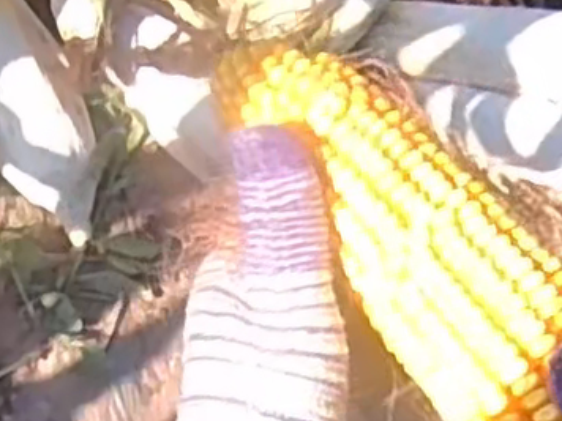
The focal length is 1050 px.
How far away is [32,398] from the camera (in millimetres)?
652

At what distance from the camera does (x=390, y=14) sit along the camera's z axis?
2.368 feet

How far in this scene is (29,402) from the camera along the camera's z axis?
65.1cm

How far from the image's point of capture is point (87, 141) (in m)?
0.694

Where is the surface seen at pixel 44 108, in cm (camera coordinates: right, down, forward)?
(-15.7, -6.8, 68.2)

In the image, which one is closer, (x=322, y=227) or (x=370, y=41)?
(x=322, y=227)

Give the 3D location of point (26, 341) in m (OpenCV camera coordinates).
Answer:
(-0.163, 0.084, 0.664)

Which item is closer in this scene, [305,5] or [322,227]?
[322,227]

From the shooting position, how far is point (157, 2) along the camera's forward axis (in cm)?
72.1

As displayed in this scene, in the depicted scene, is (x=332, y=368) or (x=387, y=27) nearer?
(x=332, y=368)

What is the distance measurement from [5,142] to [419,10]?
0.294 m

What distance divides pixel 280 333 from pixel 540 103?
0.478 meters

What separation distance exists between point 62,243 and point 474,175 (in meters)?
0.283

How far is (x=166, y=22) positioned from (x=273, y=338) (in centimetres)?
44.6

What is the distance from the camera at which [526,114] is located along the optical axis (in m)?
0.726

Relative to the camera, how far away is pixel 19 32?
0.702 meters

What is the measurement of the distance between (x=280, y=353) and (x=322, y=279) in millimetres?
24

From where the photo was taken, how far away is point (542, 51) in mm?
727

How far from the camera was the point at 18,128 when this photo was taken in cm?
67.6

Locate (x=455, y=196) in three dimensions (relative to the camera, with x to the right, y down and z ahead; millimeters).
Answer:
(118, -10, 732)

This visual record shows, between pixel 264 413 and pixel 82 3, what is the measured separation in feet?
1.449
